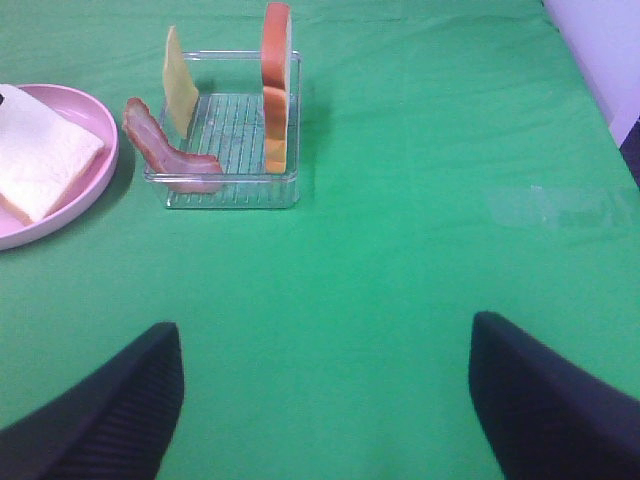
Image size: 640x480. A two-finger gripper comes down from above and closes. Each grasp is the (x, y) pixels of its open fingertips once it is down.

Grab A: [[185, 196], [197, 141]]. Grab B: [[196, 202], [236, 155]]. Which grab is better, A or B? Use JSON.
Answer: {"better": "A", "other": "slips"}

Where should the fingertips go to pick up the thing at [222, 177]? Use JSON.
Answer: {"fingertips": [[194, 149], [211, 211]]}

